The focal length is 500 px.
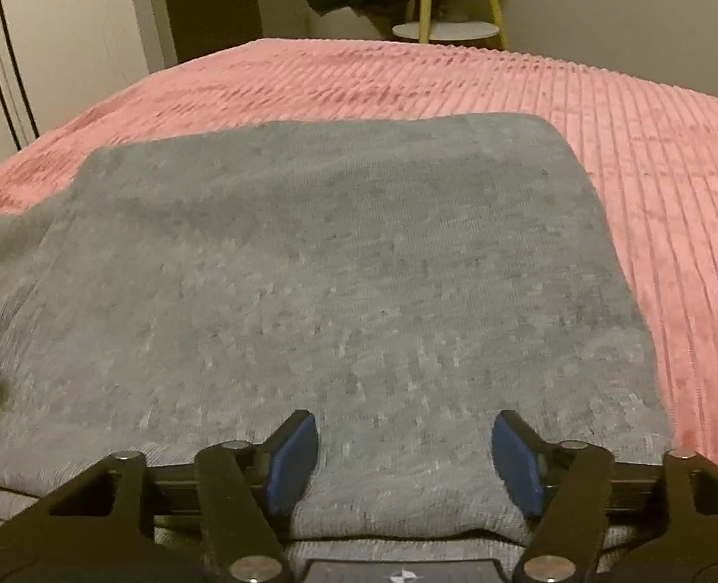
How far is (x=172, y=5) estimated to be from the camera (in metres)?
2.611

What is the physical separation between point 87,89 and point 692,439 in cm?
157.4

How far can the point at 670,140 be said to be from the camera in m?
0.316

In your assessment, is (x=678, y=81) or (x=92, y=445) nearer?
(x=92, y=445)

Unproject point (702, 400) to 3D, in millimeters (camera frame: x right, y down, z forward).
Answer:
(130, 41, 152)

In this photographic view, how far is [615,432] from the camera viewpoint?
0.388 ft

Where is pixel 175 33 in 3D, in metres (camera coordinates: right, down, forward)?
(-1.195, -1.641, 2.707)

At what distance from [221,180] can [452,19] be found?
188.6 centimetres

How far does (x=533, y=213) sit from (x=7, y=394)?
24.3 cm

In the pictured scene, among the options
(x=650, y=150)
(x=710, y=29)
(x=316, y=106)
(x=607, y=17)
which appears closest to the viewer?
(x=650, y=150)

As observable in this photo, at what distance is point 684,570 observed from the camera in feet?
0.153

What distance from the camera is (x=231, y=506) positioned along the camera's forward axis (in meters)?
0.074

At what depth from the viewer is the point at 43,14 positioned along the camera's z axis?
1.009 meters

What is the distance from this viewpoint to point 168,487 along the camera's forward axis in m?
0.087

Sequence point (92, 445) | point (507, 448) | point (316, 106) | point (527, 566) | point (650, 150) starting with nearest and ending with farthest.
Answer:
1. point (527, 566)
2. point (507, 448)
3. point (92, 445)
4. point (650, 150)
5. point (316, 106)

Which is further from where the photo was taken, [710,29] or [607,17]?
[607,17]

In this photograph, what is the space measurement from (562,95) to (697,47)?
156.0 cm

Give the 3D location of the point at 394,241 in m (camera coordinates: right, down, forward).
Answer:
(0.015, -0.022, 0.217)

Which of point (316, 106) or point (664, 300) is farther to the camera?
point (316, 106)

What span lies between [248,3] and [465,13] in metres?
1.334

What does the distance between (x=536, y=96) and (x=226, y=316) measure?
339 millimetres

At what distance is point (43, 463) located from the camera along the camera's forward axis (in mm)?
141

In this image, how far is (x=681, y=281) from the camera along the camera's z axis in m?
0.203
